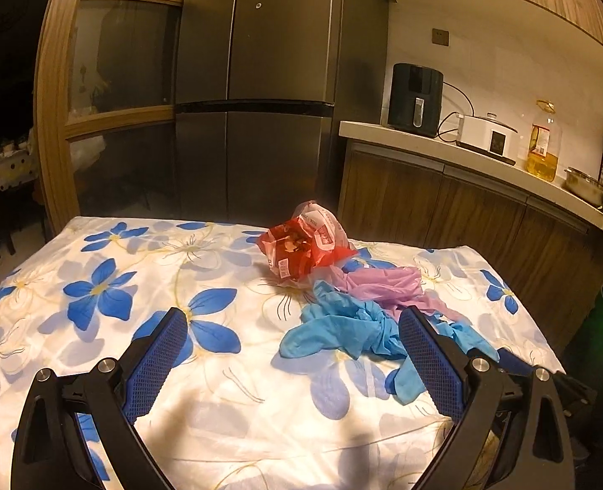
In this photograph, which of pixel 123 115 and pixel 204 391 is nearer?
pixel 204 391

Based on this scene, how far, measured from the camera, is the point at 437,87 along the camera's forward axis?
821 millimetres

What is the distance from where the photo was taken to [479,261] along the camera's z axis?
1.231ft

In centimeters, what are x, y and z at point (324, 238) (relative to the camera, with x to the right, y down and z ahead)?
(2.1, -0.6, 23.5)

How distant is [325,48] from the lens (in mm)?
548

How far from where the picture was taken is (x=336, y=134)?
76.1cm

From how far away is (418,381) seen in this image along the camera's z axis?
0.551 feet

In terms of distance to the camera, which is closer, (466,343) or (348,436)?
(348,436)

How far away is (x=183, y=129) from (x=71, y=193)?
0.536 meters

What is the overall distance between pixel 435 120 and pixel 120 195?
1386 millimetres

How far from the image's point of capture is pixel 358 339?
0.184 metres

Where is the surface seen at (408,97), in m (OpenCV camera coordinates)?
(0.427, -0.578, 0.839)

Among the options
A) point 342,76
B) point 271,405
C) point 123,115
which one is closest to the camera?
point 271,405

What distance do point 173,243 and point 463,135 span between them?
40.43 inches

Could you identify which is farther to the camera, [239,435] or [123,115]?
[123,115]

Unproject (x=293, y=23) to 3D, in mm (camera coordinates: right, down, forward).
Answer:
(-16, -636, 545)

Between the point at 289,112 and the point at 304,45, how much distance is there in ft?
0.699

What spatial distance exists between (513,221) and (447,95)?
0.730 metres

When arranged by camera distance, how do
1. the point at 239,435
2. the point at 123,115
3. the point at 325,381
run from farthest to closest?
the point at 123,115 > the point at 325,381 > the point at 239,435

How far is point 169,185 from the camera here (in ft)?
3.737

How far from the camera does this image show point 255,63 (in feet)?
2.152

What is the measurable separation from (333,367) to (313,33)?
30.10 inches

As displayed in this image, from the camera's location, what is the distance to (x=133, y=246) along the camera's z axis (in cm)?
29.2
